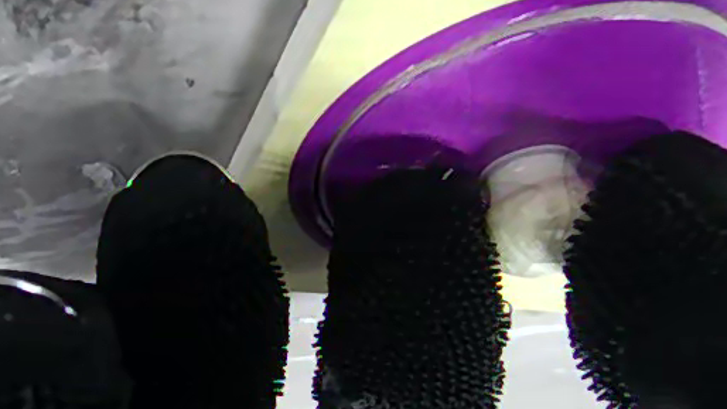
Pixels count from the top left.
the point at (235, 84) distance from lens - 7.7 cm
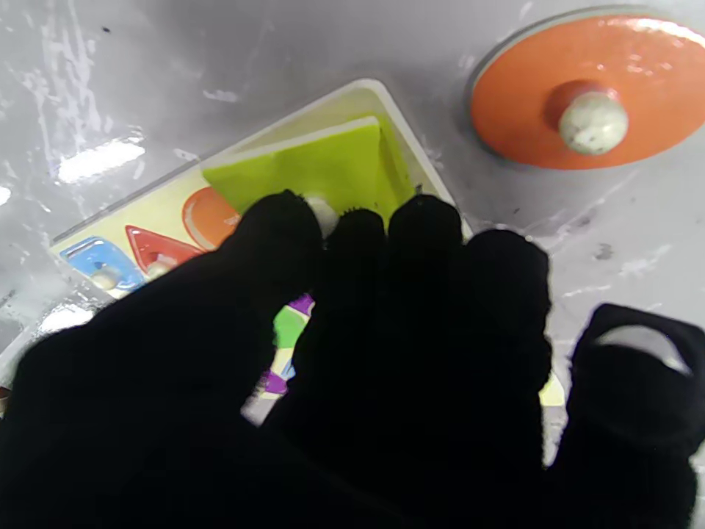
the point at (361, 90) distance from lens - 10.7 cm
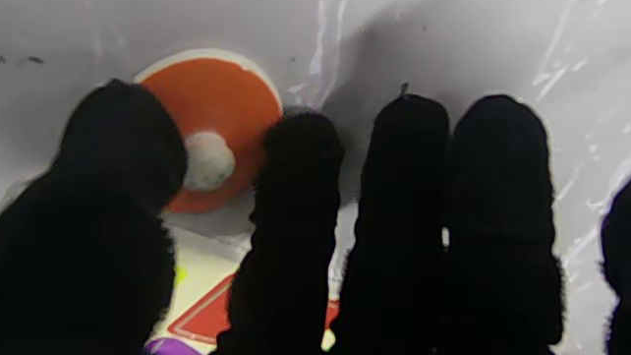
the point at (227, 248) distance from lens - 16.5 cm
